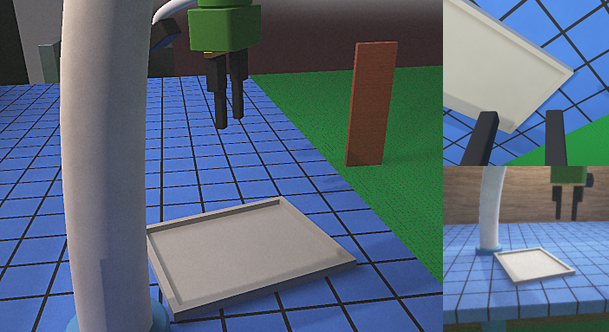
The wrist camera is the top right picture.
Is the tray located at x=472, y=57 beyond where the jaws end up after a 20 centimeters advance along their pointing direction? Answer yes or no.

no

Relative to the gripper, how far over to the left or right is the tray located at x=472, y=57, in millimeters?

Maybe 80 millimeters left.

